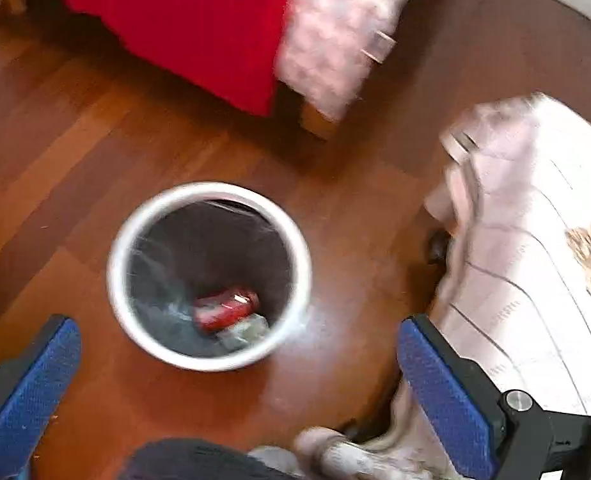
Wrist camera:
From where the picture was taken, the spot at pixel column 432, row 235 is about 83.2 cm away.
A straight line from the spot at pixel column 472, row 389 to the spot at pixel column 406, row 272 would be 73.8 cm long.
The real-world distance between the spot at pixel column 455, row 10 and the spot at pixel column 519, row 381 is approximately 155.6 cm.
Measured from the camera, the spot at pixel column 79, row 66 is 96.1 cm away.
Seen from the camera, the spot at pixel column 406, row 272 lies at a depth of 79.6 cm.
